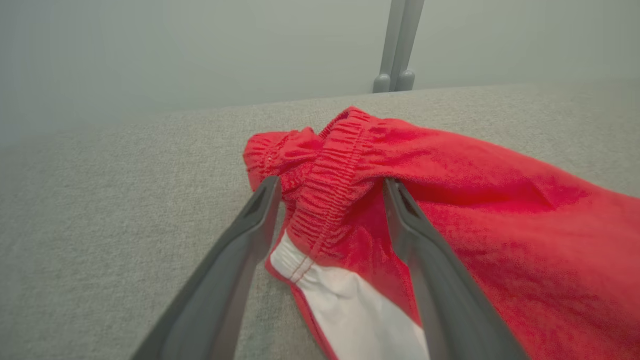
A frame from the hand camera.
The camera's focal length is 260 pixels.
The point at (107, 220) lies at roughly 17 centimetres from the camera.
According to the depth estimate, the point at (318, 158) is 11 centimetres from the camera.
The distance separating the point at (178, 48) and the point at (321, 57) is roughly 28 centimetres.
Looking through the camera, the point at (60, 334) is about 13 centimetres away.
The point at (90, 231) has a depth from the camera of 17 centimetres.
